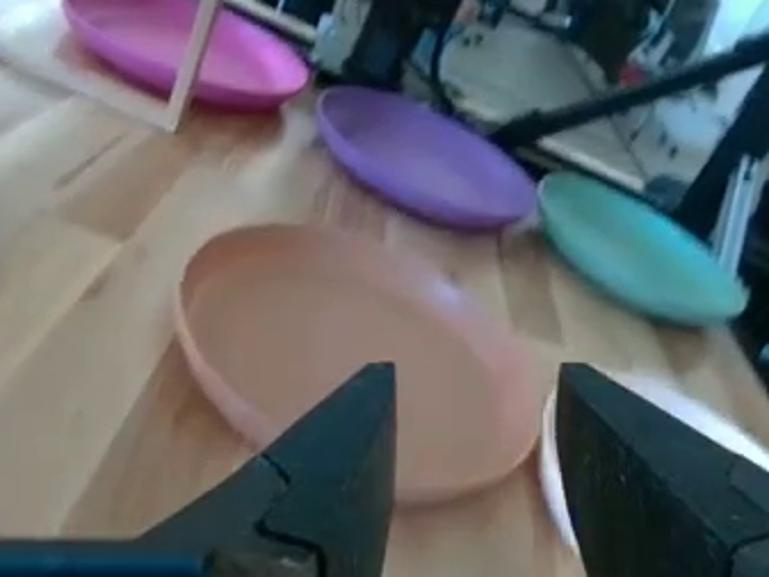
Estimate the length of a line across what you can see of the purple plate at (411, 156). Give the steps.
True span ≈ 18.7 cm
Edge pixels: (318, 110), (525, 213)
Apparent span = sqrt((525 - 318)^2 + (213 - 110)^2) = 231 px
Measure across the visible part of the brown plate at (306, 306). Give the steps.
True span ≈ 18.7 cm
Edge pixels: (182, 291), (537, 429)
Apparent span = sqrt((537 - 182)^2 + (429 - 291)^2) = 381 px
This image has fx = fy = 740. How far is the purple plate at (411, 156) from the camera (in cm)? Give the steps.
Distance = focal length * true span / apparent span = 740 * 18.7 / 231 = 59.9 cm
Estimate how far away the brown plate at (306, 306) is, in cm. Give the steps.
Distance = focal length * true span / apparent span = 740 * 18.7 / 381 = 36.3 cm
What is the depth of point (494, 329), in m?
0.429
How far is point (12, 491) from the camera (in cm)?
23.8
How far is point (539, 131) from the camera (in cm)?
73.6
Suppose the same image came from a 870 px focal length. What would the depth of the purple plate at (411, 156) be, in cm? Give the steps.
Distance = focal length * true span / apparent span = 870 * 18.7 / 231 = 70.4 cm
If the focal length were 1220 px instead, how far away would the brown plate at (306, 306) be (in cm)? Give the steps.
Distance = focal length * true span / apparent span = 1220 * 18.7 / 381 = 59.9 cm
